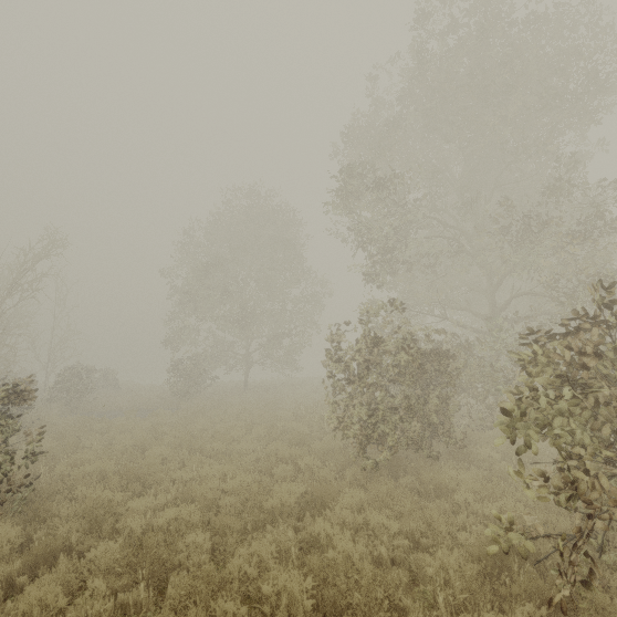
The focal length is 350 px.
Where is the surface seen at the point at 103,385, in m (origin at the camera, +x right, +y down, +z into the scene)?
(-16.95, 6.30, 29.65)

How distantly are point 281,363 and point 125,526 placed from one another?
23.0m

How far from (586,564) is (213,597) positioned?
5.14 metres

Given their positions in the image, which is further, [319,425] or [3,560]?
[319,425]

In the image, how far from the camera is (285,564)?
542cm

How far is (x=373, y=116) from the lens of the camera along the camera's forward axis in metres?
17.9

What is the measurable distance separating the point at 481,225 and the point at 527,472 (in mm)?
11697

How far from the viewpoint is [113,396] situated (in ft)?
81.3

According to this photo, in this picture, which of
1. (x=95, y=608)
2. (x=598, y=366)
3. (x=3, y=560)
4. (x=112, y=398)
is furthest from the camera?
(x=112, y=398)

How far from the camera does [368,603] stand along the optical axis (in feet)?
13.9

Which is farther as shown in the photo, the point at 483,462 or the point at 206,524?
the point at 483,462

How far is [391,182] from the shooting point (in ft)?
40.5

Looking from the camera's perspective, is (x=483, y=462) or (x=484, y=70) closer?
(x=483, y=462)

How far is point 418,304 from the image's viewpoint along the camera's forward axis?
19.1m

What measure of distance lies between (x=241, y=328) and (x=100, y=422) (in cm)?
1057

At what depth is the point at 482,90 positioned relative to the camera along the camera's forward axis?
1323cm

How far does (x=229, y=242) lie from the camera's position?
84.9ft

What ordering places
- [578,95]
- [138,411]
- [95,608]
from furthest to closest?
[138,411] > [578,95] > [95,608]

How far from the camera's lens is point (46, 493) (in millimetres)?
7843

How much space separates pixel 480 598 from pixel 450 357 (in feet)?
20.5

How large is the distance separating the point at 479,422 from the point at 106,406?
20798 mm

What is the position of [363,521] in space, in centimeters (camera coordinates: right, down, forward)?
(93, 362, 620)

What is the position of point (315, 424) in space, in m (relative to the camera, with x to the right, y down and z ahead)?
(0.27, 4.26, 13.32)
